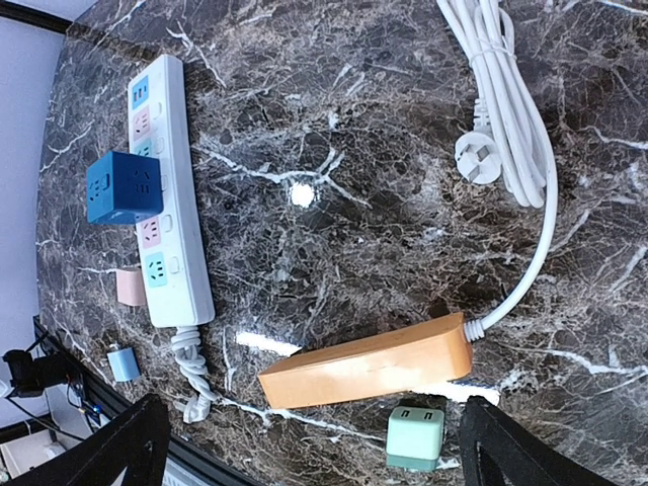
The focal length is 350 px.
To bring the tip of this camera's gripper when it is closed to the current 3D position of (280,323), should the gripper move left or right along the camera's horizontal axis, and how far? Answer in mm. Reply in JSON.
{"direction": "left", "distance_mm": 30}

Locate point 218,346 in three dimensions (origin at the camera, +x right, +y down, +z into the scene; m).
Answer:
(-0.099, 0.106, 0.338)

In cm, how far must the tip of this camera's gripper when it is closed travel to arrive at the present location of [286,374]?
15.5

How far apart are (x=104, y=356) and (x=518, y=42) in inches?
25.43

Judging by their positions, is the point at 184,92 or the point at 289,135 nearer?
the point at 289,135

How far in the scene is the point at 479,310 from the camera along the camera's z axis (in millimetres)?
224

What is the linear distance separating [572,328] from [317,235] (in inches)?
8.26

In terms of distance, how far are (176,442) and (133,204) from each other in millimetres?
320

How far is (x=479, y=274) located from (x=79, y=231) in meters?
0.57

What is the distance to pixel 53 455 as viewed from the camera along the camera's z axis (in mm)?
599

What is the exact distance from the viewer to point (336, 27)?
26.4 cm

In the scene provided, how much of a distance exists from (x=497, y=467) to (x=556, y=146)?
0.21 meters

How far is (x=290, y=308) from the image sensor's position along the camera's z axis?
0.970 ft

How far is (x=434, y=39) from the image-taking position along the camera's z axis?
22.7 centimetres

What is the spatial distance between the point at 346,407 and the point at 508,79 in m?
0.28

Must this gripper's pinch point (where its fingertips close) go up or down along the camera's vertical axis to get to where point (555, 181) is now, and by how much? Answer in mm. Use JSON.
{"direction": "up", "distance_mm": 89}

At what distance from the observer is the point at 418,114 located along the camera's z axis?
23.8cm

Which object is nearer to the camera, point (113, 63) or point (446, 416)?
point (446, 416)

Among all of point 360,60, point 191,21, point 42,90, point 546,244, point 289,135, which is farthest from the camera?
point 42,90

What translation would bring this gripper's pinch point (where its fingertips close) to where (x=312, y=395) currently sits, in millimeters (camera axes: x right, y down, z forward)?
(-2, 56, 138)

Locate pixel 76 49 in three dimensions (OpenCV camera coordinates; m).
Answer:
(-0.490, -0.401, 0.520)

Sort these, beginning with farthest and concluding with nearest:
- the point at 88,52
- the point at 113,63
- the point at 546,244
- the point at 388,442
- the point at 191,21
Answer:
the point at 88,52 > the point at 113,63 > the point at 191,21 > the point at 388,442 > the point at 546,244

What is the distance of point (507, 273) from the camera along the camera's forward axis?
21.4 cm

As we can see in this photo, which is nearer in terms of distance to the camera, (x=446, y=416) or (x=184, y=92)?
(x=446, y=416)

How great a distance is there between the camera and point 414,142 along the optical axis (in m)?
0.24

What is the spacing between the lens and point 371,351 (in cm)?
21.2

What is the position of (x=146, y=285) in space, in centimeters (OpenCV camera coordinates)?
(-18.2, 4.5, 34.5)
